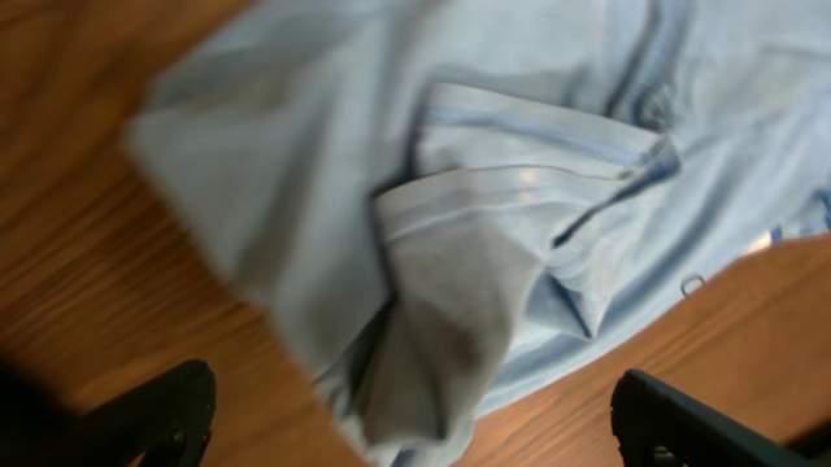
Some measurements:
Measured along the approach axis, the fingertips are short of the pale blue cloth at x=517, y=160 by 10.1 cm.
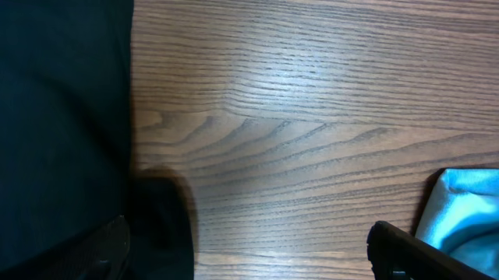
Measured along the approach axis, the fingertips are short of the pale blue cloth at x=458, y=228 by 8.7 cm.
